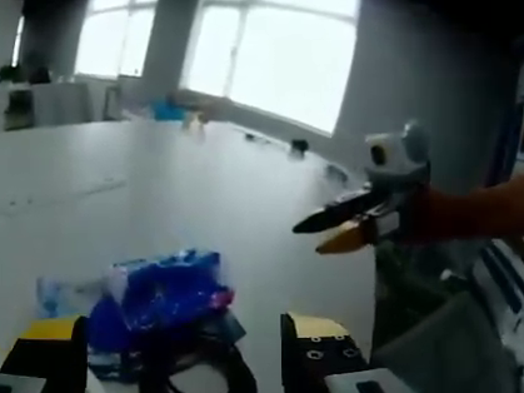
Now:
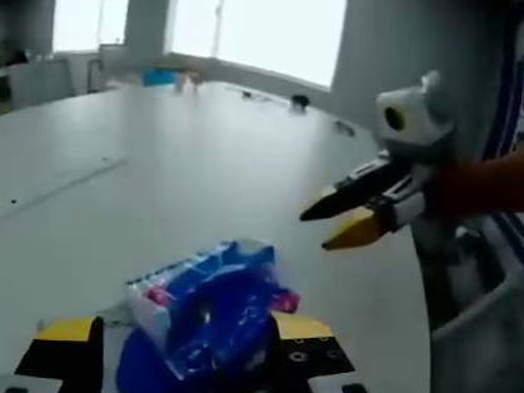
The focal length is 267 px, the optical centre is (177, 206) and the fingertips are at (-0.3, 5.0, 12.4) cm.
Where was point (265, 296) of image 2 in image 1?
[208, 288]
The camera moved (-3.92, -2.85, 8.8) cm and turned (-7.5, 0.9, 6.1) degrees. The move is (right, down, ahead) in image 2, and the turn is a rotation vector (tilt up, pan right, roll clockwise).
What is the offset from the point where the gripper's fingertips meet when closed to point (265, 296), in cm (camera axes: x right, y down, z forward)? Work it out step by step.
Same point in image 1: (208, 288)
Lens distortion: too large to triangulate
Estimated depth ≈ 22.2 cm
Right of the camera ≈ 8.0 cm
Down from the camera ≈ 8.0 cm
Offset = (right, down, depth) - fingertips = (8.0, 8.0, 22.2) - (-0.3, 5.0, 12.4) = (8.3, 3.0, 9.8) cm
Between the fingers? no
